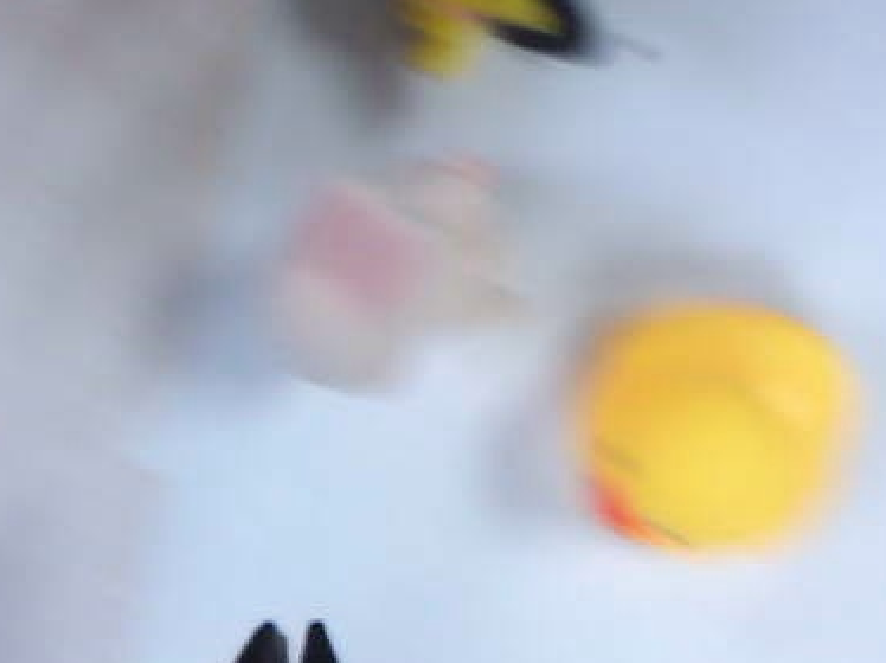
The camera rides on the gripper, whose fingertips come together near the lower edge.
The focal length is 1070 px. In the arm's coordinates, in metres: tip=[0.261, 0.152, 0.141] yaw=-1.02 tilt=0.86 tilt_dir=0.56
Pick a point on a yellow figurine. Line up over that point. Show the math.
Yellow figurine: at (714, 406)
Spot straight below the gripper: (365, 601)
Error right in the picture: about 0.058 m
Error up in the picture: about 0.033 m
Picture right, in the arm's axes = (cos(yaw), sin(yaw)) = (cos(-1.02), sin(-1.02)) = (0.523, -0.852)
Picture up, in the arm's axes = (-sin(yaw), cos(yaw)) = (0.852, 0.523)
Move = error right * picture right + error up * picture up = 0.058 * (0.523, -0.852) + 0.033 * (0.852, 0.523) = (0.058, -0.032) m
Goal = tip + move = (0.261, 0.152) + (0.058, -0.032) = (0.319, 0.120) m
Distance to move = sqrt(0.058^2 + (-0.032)^2) = 0.066 m
Lined up before moving (within 0.02 m)? 0.066 >= 0.02, so no
